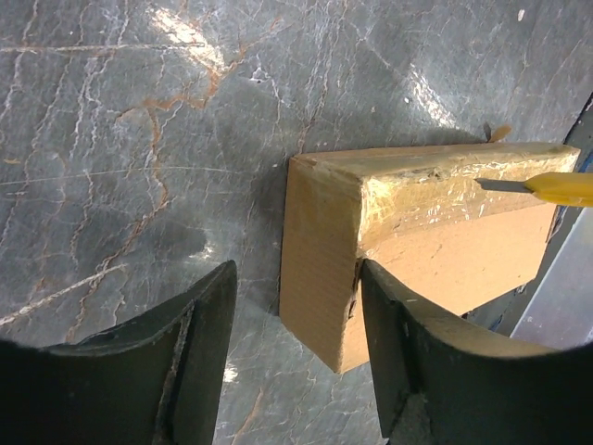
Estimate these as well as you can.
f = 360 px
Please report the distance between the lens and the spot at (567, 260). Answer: 0.434 meters.
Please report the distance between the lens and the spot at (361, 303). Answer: 0.146 meters.
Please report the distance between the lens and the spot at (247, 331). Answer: 0.191 meters.
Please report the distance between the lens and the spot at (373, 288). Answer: 0.120 meters.
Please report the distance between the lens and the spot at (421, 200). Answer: 0.151 meters.
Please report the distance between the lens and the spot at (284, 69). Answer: 0.154 meters.
